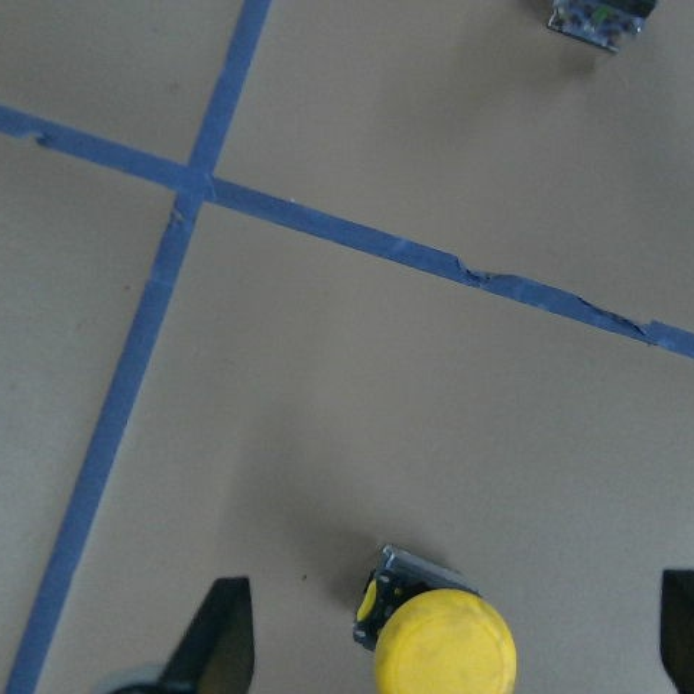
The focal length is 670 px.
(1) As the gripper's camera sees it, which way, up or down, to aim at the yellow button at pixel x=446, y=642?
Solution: down
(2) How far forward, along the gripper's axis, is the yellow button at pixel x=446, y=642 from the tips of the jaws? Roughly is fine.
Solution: about 0.02 meters
